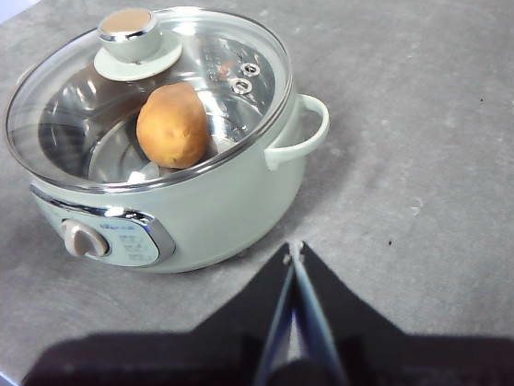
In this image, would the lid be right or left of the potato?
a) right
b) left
b
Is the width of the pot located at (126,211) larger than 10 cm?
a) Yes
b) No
a
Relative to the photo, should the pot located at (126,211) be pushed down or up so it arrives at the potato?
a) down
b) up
b
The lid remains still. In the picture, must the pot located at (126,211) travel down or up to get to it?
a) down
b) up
b
